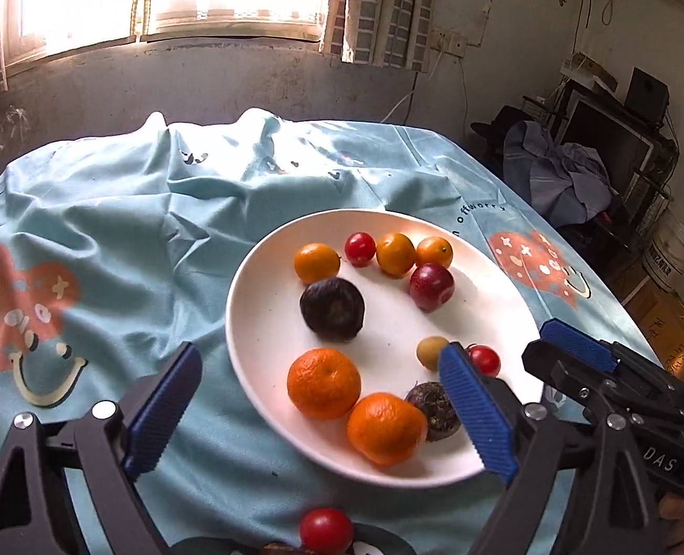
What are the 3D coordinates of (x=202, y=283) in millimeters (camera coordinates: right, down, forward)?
(-114, 6, 249)

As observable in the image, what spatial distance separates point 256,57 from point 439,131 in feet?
2.447

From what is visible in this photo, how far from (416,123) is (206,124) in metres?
0.749

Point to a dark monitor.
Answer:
(602, 138)

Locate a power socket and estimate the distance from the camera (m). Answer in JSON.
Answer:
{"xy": [450, 44], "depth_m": 0.903}

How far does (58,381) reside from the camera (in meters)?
0.158

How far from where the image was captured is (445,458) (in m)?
0.179

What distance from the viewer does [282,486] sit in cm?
15.4

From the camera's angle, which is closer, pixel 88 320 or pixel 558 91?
pixel 88 320

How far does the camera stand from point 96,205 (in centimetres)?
23.5

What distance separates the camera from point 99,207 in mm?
235

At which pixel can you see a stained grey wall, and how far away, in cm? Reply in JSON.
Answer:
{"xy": [213, 86], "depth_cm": 77.7}

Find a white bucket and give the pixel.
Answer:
(670, 252)

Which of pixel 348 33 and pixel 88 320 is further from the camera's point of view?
pixel 348 33

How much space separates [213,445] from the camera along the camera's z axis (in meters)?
0.160

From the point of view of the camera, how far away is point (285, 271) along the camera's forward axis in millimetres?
264

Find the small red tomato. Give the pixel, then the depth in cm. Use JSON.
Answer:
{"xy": [486, 359], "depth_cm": 22.0}

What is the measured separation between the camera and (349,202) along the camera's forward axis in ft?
1.177

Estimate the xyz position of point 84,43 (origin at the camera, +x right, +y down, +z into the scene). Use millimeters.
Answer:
(-699, -633, 480)

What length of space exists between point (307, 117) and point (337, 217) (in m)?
0.823

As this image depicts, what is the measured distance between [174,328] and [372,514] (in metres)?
0.188

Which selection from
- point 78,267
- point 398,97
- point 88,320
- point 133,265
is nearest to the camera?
point 88,320
